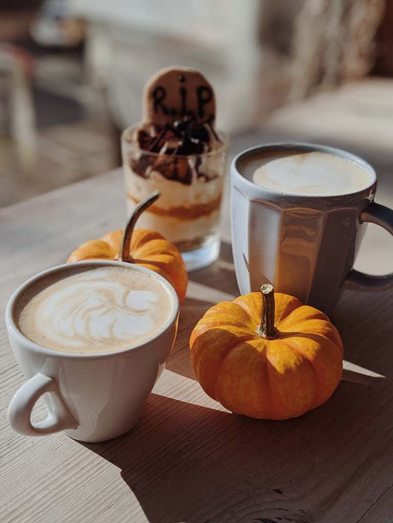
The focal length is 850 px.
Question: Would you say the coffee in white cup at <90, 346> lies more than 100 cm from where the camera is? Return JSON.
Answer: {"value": false}

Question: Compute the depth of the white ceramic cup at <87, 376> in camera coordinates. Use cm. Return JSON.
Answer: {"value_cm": 42.1}

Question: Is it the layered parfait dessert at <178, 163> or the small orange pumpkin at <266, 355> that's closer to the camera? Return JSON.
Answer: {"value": "small orange pumpkin"}

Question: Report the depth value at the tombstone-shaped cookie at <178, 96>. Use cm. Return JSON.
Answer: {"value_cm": 62.3}

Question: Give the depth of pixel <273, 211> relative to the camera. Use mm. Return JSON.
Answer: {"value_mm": 507}

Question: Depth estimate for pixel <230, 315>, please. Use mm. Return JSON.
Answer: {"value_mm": 494}

